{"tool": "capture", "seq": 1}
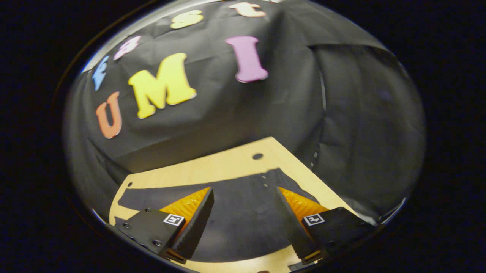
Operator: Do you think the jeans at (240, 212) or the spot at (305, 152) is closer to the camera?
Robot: The jeans at (240, 212).
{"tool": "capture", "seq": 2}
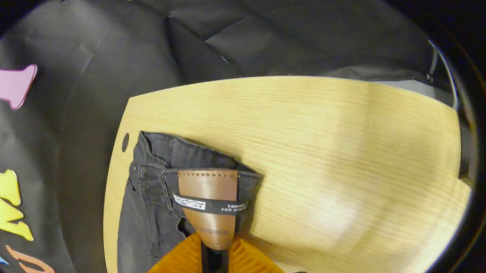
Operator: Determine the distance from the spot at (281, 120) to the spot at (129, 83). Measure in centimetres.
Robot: Roughly 56.9cm.
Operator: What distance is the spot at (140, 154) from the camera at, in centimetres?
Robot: Roughly 26.5cm.
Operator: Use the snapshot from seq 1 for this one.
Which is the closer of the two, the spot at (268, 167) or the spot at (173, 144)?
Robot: The spot at (268, 167).
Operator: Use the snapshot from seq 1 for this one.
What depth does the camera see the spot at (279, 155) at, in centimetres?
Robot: Roughly 55.4cm.
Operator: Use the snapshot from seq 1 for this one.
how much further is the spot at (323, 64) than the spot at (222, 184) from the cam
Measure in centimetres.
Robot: Roughly 8.6cm.
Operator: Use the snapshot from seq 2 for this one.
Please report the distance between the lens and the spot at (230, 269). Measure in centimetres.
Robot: Roughly 7.3cm.
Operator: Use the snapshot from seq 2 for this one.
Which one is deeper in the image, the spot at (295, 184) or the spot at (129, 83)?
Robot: The spot at (129, 83).
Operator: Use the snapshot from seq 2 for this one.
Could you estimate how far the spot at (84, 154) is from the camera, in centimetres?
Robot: Roughly 39.0cm.
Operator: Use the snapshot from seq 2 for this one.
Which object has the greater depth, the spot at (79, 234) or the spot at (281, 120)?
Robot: The spot at (79, 234).
